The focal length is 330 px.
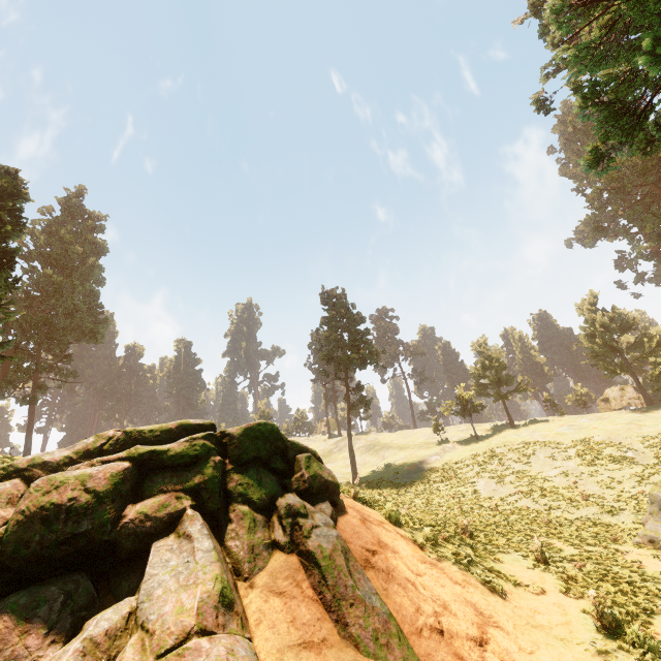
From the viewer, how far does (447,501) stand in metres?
25.3

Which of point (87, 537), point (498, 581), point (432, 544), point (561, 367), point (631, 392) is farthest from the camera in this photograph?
point (561, 367)

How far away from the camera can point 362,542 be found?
29.9 feet

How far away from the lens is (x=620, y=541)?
14922 mm

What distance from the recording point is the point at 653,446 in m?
25.3

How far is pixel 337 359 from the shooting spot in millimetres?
38625

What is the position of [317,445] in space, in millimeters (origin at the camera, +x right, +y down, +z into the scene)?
(-2354, 20993, 60250)

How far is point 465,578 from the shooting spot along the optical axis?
9422 millimetres

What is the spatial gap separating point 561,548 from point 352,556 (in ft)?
34.1

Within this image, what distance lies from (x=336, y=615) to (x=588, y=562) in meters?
10.8

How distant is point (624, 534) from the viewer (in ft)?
52.0

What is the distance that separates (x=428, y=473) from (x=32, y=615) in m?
32.4

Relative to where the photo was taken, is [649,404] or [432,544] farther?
[649,404]

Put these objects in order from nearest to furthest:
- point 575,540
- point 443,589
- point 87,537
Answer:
point 87,537
point 443,589
point 575,540

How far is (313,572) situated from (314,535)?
75cm

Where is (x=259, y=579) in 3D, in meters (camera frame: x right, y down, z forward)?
(-1.58, 5.56, 7.37)

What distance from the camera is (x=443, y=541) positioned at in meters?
11.3

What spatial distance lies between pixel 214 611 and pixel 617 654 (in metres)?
8.88

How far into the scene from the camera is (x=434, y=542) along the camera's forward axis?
10.9 meters

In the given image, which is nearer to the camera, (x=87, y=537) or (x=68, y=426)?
(x=87, y=537)

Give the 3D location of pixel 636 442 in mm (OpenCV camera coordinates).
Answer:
(25119, 9192, 27109)

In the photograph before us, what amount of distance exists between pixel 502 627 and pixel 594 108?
54.8 ft

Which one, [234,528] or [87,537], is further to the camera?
[234,528]
